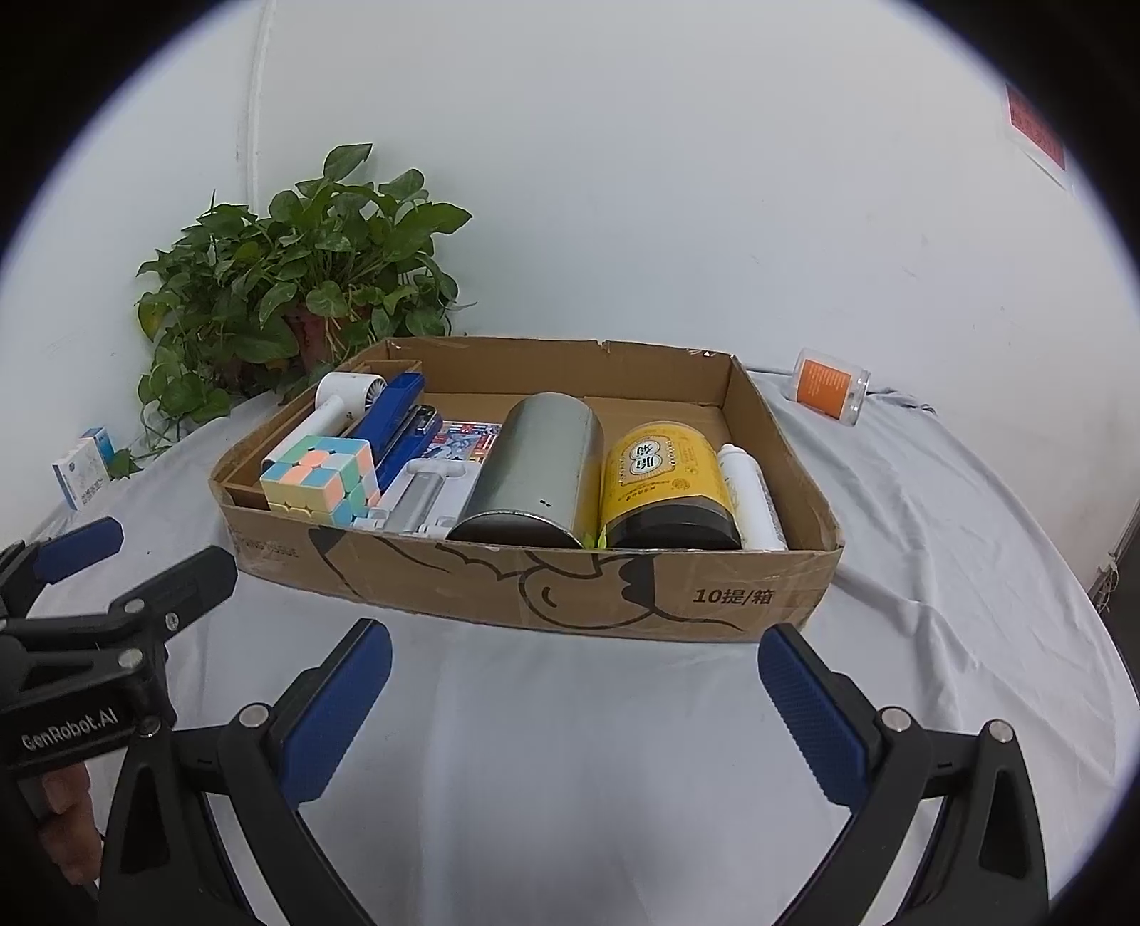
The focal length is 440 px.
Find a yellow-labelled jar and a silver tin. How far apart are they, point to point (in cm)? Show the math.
Yellow-labelled jar: at (667, 478), depth ≈ 24.7 cm
Silver tin: at (531, 471), depth ≈ 26.1 cm
Offset across the image ≈ 7.8 cm
Depth offset = 26.1 − 24.7 = 1.4 cm
Total distance = √(offset across the image² + depth offset²) = √(7.8² + 1.4²) = 7.9 cm
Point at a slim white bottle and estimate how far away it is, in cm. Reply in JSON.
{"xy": [745, 492], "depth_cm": 29.6}
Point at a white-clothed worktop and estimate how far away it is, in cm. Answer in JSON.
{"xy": [571, 784], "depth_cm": 18.4}
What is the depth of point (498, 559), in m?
0.23
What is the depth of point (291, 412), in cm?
36.3
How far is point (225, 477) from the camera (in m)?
0.28
